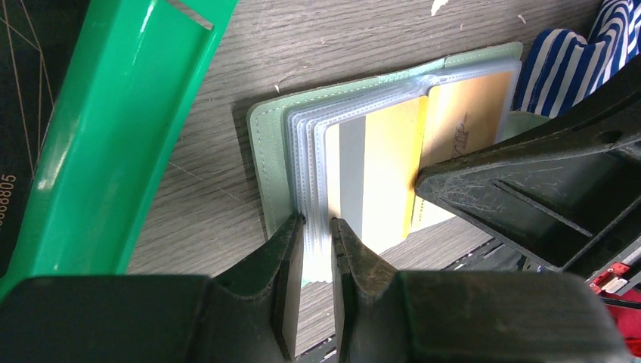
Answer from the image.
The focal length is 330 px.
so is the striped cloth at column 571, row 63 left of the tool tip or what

no

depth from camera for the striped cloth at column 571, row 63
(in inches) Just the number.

6.9

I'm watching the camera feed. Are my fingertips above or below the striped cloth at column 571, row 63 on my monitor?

below

